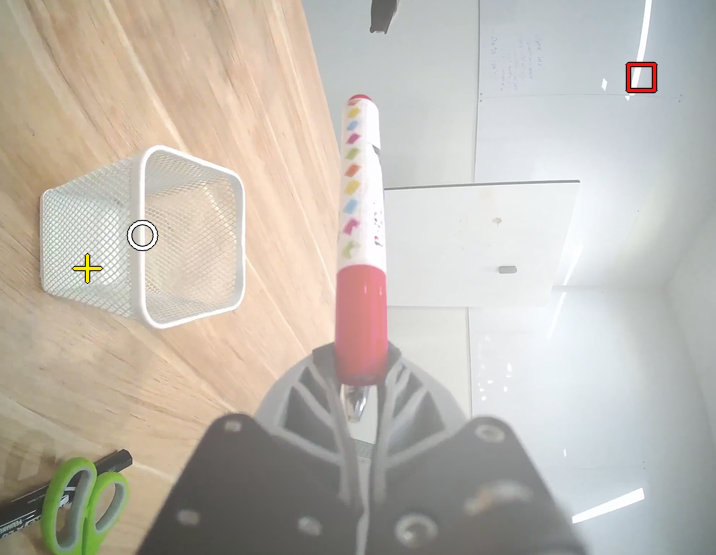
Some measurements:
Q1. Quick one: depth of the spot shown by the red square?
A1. The spot shown by the red square appears at a camera distance of 160 centimeters.

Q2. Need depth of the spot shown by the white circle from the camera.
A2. Judging by eye, the spot shown by the white circle is 16 centimeters from the camera.

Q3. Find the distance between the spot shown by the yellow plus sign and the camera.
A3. Measured from the camera, the spot shown by the yellow plus sign is 18 centimeters away.

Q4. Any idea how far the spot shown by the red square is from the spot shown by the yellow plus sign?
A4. The direct distance between the spot shown by the red square and the spot shown by the yellow plus sign works out to 249 centimeters.

